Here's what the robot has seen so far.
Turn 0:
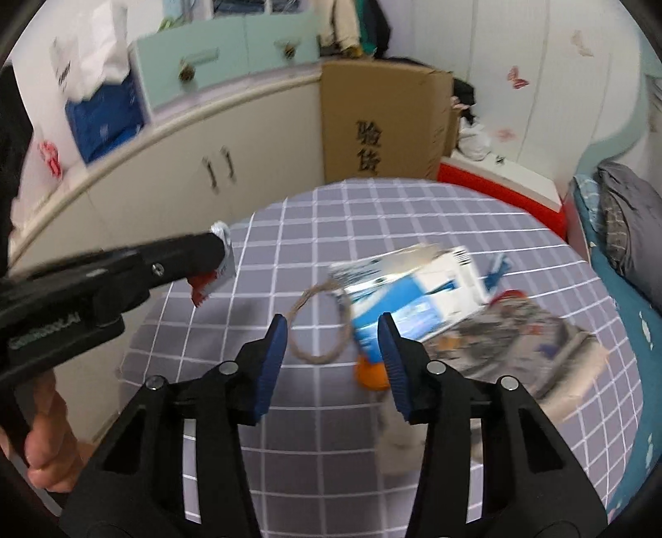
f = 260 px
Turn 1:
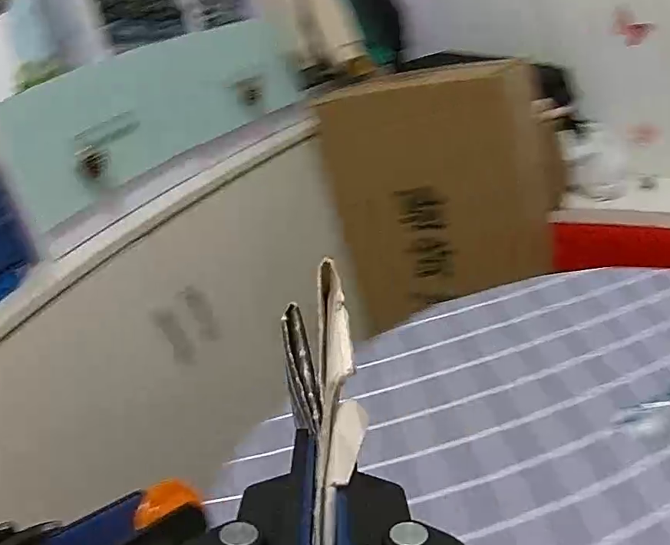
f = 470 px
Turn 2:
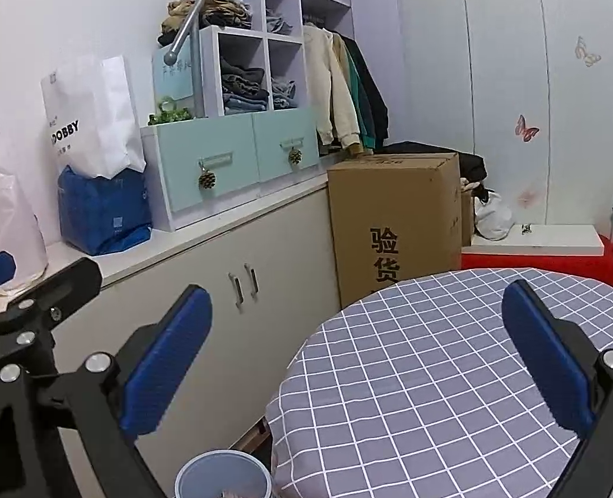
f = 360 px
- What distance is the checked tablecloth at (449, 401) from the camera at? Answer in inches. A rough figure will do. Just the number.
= 15
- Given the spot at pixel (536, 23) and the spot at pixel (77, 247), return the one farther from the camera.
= spot at pixel (536, 23)
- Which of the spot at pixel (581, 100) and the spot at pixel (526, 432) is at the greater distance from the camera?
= spot at pixel (581, 100)
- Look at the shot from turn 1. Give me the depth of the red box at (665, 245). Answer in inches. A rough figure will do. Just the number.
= 41
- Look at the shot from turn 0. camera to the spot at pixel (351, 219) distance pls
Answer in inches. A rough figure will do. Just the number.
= 11
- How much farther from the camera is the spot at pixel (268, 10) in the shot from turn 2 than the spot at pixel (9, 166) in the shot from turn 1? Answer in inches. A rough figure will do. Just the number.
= 26
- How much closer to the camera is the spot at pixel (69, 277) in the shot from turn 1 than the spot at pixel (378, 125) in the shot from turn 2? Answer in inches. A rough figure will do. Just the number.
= 36
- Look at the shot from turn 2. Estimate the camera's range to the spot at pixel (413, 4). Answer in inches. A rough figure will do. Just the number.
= 59
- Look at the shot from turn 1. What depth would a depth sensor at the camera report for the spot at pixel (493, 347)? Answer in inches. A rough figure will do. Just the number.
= 13
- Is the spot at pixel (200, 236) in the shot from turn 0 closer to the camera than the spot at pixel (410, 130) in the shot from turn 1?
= yes
